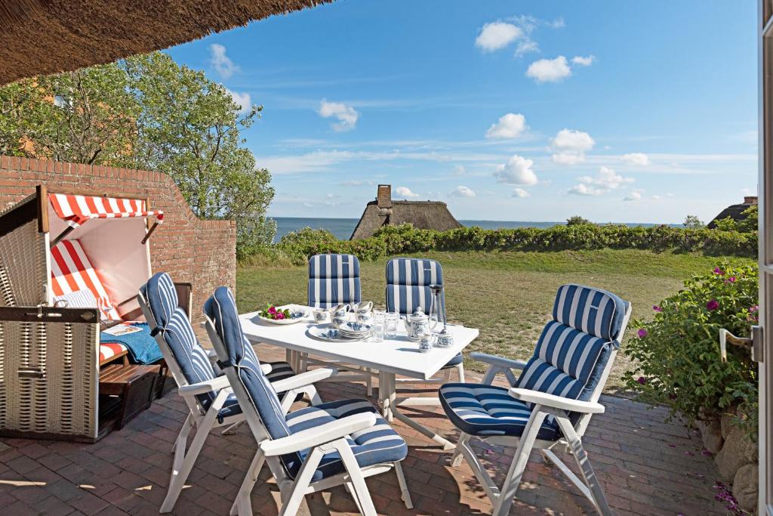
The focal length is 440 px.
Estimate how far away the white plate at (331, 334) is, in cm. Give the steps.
Endpoints: (306, 333), (357, 339)
Actual size ≈ 35.9 cm
Size in pixels = √((357 − 306)² + (339 − 333)²) = 51 px
Depth = focal length × actual size ÷ size in pixels = 440 × 35.9 ÷ 51 = 309.7 cm
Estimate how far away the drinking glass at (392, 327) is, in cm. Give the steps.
Endpoints: (392, 312), (392, 338)
Actual size ≈ 20.1 cm
Size in pixels = 338 − 312 = 26 px
Depth = focal length × actual size ÷ size in pixels = 440 × 20.1 ÷ 26 = 340.2 cm
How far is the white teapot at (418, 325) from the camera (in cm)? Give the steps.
Endpoints: (418, 306), (418, 340)
Actual size ≈ 23.6 cm
Size in pixels = 340 − 306 = 34 px
Depth = focal length × actual size ÷ size in pixels = 440 × 23.6 ÷ 34 = 305.4 cm
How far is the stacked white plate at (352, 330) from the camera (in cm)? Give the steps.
Endpoints: (337, 330), (371, 330)
Actual size ≈ 23.0 cm
Size in pixels = 371 − 337 = 34 px
Depth = focal length × actual size ÷ size in pixels = 440 × 23.0 ÷ 34 = 297.6 cm
